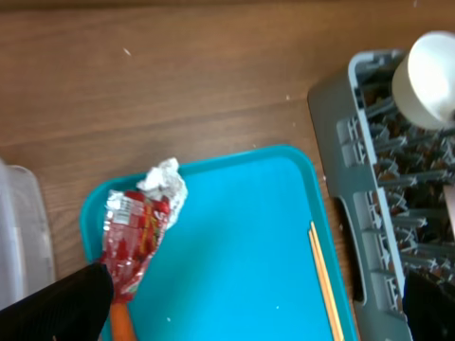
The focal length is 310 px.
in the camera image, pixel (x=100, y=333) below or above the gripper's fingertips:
Below.
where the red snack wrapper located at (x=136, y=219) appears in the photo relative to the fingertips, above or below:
Above.
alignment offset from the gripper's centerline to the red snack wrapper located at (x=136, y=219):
14 cm to the left; 13 cm down.
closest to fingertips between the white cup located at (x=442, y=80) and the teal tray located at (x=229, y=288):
The teal tray.
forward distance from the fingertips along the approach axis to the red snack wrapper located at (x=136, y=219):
22 cm.
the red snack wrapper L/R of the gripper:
Left.
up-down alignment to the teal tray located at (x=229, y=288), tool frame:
24 cm down.
